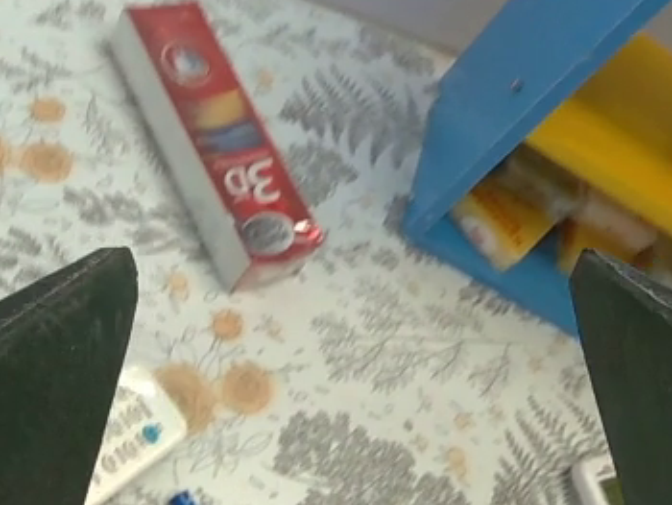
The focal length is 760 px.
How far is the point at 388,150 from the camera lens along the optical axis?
0.590m

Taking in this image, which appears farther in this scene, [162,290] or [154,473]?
[162,290]

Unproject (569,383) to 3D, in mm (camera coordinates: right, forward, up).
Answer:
(171, 556, -95)

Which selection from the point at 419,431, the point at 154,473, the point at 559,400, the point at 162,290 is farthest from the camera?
the point at 559,400

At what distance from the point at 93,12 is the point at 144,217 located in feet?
0.549

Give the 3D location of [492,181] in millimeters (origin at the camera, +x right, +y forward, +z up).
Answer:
(118, 563, 54)

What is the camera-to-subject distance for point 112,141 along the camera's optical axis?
47.3 centimetres

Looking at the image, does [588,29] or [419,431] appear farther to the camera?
[419,431]

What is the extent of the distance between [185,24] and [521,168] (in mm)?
262

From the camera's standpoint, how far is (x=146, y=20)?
1.573ft

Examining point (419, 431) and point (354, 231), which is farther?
point (354, 231)

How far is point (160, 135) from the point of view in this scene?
473mm

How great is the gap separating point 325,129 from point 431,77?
0.149m

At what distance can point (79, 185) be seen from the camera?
44.6cm

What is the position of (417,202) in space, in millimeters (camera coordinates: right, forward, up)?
(58, 536, 36)

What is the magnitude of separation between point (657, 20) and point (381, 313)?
1.491 feet

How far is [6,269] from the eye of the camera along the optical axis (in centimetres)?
40.2

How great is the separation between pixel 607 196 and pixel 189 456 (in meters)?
0.364

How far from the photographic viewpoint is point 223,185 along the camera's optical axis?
1.473 feet

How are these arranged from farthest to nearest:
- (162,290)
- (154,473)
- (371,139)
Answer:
(371,139)
(162,290)
(154,473)

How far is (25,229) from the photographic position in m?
0.418

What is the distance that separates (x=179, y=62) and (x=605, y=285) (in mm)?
396

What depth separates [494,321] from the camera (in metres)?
0.551
